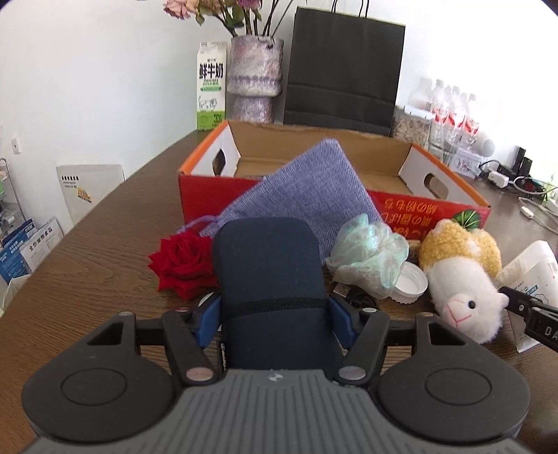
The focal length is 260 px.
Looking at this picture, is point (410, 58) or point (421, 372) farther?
point (410, 58)

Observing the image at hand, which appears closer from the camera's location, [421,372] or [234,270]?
[421,372]

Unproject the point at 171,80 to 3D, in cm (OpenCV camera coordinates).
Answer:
(-31.2, -45.2, 62.9)

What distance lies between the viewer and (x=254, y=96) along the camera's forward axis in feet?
1.778

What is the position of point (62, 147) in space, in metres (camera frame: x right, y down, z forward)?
(-0.903, -0.360, 0.773)

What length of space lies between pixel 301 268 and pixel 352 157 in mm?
345

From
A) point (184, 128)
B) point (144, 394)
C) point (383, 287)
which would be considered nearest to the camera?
point (144, 394)

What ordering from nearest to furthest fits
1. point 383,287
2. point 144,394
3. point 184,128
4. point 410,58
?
point 144,394, point 383,287, point 410,58, point 184,128

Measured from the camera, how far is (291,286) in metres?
0.130

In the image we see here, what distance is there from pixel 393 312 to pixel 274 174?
0.487ft

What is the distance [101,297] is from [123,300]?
23mm

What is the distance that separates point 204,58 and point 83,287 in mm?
569

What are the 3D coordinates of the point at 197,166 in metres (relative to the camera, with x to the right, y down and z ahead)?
(-0.078, -0.066, 0.243)

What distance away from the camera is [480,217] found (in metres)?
0.224

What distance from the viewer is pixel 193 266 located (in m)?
0.186

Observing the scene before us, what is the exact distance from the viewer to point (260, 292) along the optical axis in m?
0.128

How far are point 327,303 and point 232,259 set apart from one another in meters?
0.055

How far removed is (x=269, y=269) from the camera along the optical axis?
134mm

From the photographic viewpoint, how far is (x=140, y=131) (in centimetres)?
72.9

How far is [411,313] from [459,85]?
0.730 metres

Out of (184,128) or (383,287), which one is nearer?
(383,287)

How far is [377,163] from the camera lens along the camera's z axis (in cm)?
42.7

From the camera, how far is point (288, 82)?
52.1 cm
